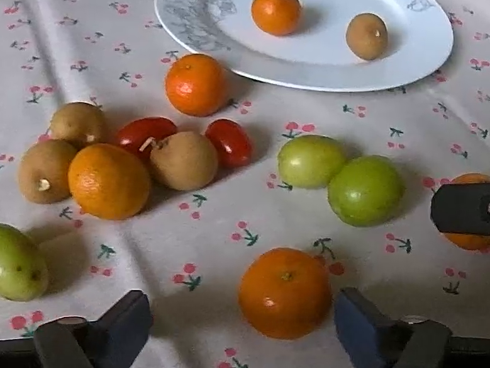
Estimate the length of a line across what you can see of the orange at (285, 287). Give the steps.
Real size ≈ 3.1 cm
Edge pixels: (285, 247), (285, 339)
Size in pixels = 339 - 247 = 92 px
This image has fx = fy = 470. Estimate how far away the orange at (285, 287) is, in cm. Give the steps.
Distance from the camera = focal length × real size / size in pixels = 470 × 3.1 / 92 = 15.8 cm
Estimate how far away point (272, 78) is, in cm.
24.0
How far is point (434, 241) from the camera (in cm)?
19.4
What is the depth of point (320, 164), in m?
0.199
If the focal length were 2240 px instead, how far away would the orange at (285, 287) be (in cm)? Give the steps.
Distance from the camera = focal length × real size / size in pixels = 2240 × 3.1 / 92 = 75.5 cm
